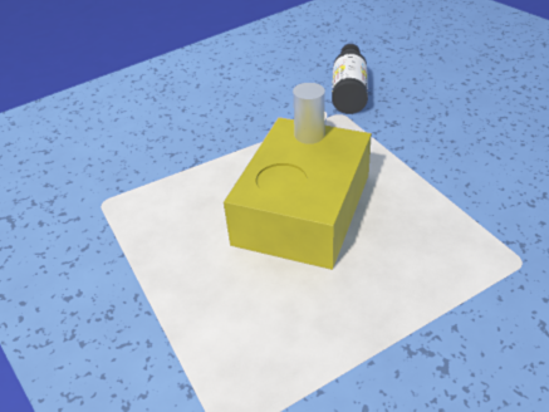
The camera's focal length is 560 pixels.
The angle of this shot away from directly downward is 47 degrees.
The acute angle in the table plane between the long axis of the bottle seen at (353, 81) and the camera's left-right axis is 84 degrees.
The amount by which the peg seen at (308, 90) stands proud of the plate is 0.06 m.
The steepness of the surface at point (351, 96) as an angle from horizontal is 90 degrees.
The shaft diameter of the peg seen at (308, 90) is 0.03 m.
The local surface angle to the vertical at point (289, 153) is 90 degrees.
